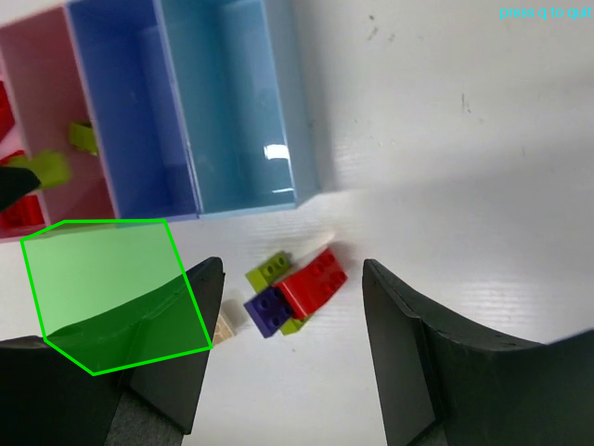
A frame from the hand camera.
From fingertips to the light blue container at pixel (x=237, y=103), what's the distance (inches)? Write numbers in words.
Eight inches

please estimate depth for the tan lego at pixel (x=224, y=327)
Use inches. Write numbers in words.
Thirteen inches

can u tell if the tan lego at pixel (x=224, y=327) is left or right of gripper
Left

